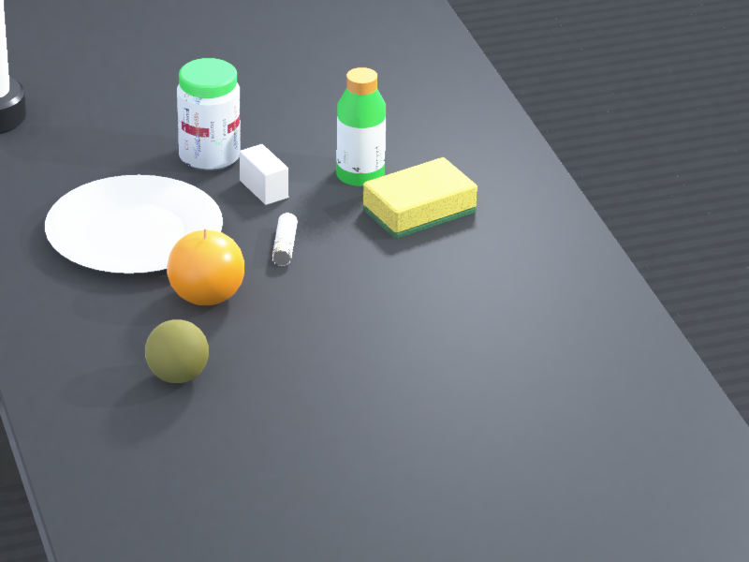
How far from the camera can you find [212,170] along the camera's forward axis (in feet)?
8.481

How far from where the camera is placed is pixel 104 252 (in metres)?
2.458

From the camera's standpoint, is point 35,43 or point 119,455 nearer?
point 119,455

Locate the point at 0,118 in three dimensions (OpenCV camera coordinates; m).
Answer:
(-0.382, -0.166, 2.624)

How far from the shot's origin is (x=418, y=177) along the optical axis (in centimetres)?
252.4

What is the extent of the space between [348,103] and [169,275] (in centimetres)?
28.0

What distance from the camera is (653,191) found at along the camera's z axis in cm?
413.1

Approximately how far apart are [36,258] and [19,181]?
14.0 cm

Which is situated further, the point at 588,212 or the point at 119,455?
the point at 588,212

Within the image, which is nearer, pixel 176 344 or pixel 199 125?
pixel 176 344

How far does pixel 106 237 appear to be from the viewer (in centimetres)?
247.9

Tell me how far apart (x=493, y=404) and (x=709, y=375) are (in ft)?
0.663

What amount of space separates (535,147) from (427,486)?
0.561 metres

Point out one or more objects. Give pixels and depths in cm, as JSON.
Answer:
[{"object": "sponge", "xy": [419, 198], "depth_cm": 249.3}, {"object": "block", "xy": [264, 174], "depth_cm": 251.8}]

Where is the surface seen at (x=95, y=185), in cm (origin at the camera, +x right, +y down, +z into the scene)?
(-27.6, -9.4, 253.7)

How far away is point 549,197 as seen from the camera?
255.9cm

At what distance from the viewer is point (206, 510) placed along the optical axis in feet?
7.064

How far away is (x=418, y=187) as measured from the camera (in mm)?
2509
